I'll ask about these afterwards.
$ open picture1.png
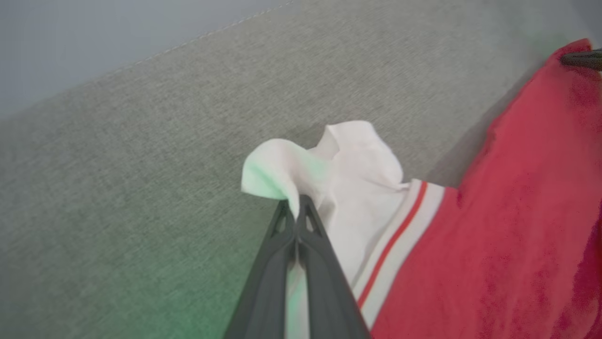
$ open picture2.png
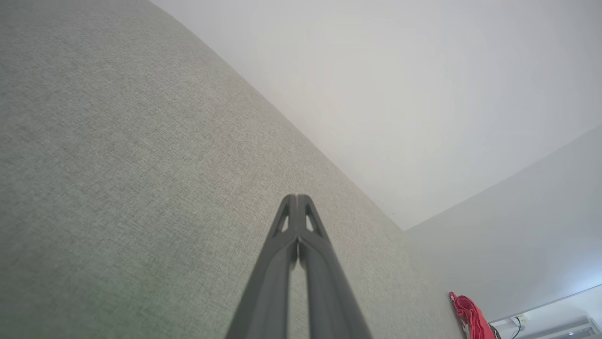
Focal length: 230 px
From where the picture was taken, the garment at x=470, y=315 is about 45.4 centimeters away.
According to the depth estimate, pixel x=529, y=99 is 55.0 centimeters from the camera.
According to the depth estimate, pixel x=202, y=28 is 56.1 centimeters from the camera.
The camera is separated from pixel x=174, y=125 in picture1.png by 12.9 centimeters.
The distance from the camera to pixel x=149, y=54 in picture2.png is 27.3 centimeters.
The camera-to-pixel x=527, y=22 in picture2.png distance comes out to 46.2 centimeters.
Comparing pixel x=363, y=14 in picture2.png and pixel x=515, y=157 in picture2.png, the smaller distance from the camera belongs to pixel x=363, y=14 in picture2.png.
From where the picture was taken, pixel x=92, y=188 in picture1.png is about 11.7 centimeters away.
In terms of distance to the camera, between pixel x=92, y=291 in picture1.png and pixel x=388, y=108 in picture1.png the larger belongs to pixel x=388, y=108 in picture1.png.
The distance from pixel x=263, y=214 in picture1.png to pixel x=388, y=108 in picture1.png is 11.5 centimeters.
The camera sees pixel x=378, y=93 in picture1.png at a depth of 16.6 centimeters.
